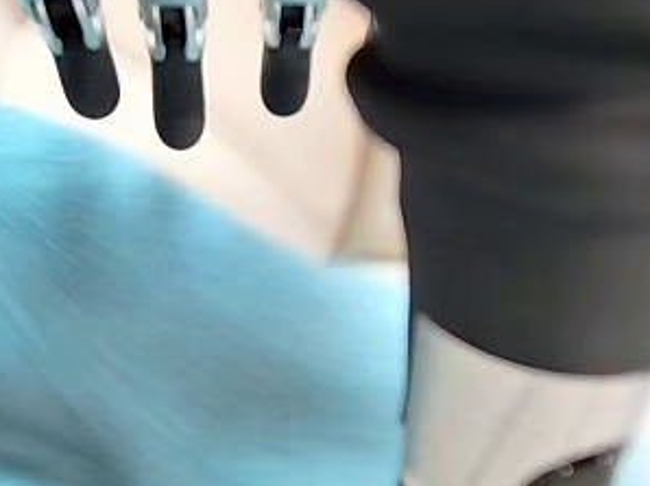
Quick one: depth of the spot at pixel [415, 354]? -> Depth: 7 cm.
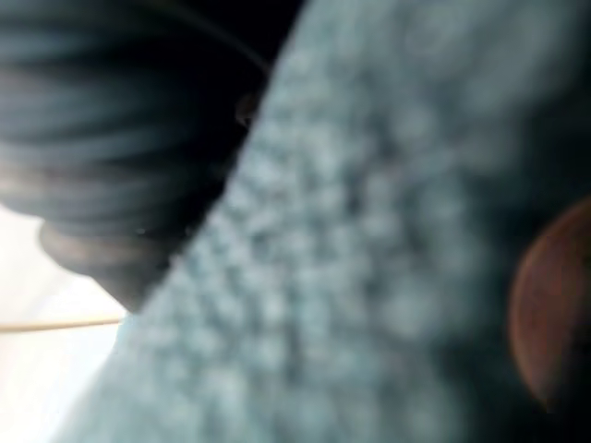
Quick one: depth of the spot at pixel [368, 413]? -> Depth: 7 cm.
